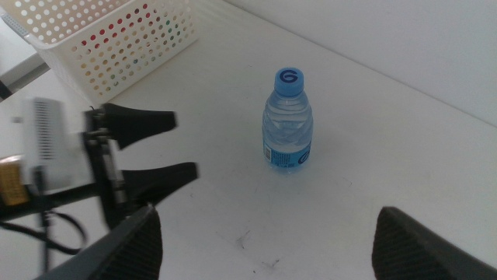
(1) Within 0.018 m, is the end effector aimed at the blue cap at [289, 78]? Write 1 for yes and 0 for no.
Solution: 0
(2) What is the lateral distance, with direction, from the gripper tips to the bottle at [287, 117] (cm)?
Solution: 4.1 cm right
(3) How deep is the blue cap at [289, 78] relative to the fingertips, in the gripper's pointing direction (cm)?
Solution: ~30.1 cm
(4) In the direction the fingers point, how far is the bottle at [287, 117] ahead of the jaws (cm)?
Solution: ~30.7 cm
